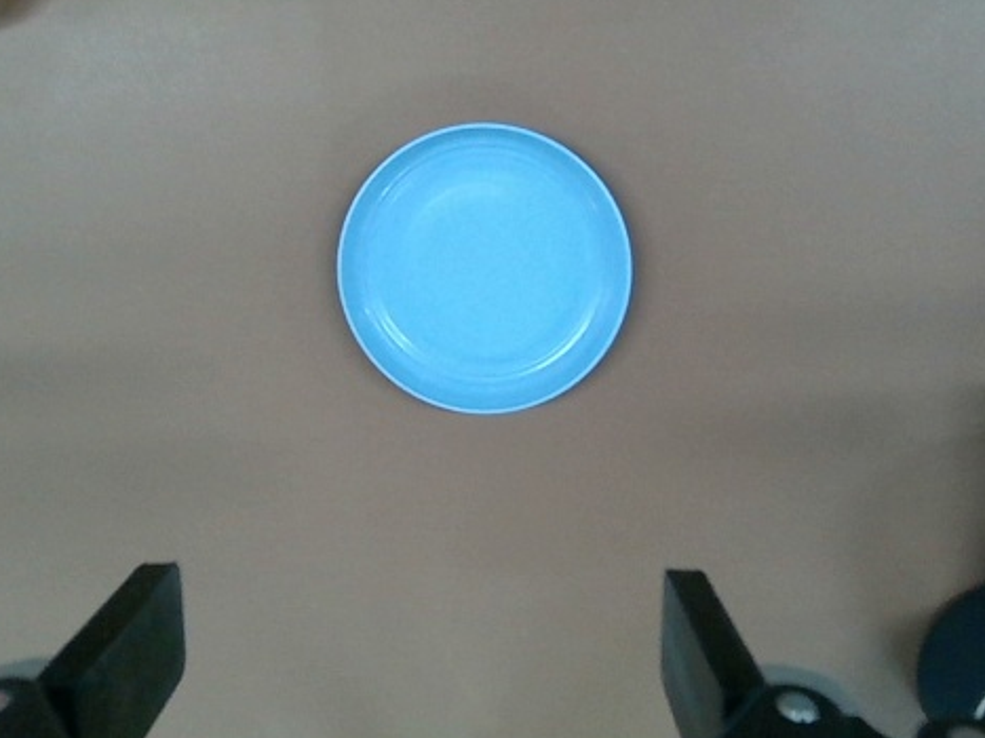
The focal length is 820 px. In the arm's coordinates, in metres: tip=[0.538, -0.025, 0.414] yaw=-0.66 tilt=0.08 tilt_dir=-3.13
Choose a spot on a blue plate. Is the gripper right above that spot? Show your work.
Blue plate: pixel (486, 266)
Going straight down, the gripper lands at: (499, 279)
Error right in the image ≈ -0.010 m
Error up in the image ≈ 0.009 m
Image right, in the arm's axes = (cos(yaw), sin(yaw)) = (cos(-0.66), sin(-0.66)) = (0.790, -0.613)
Image up, in the arm's axes = (-sin(yaw), cos(yaw)) = (0.613, 0.790)
Move = error right × image right + error up × image up = -0.010 × (0.790, -0.613) + 0.009 × (0.613, 0.790) = (-0.002, 0.013) m
Goal = tip + move = (0.538, -0.025) + (-0.002, 0.013) = (0.536, -0.012) m
Distance to move = √((-0.002)² + 0.013²) = 0.013 m
Lined up (within 0.02 m)? 0.013 < 0.02, so yes
